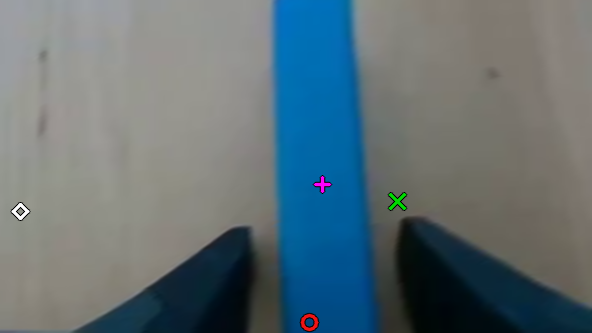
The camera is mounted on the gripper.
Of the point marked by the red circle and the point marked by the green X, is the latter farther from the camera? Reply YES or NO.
YES.
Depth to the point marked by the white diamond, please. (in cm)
Roughly 11 centimeters from the viewpoint.
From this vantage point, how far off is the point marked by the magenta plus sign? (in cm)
9 centimeters or so.
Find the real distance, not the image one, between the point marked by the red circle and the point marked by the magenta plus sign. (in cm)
Around 2 centimeters, point to point.
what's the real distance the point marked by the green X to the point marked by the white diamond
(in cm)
roughly 8 centimeters
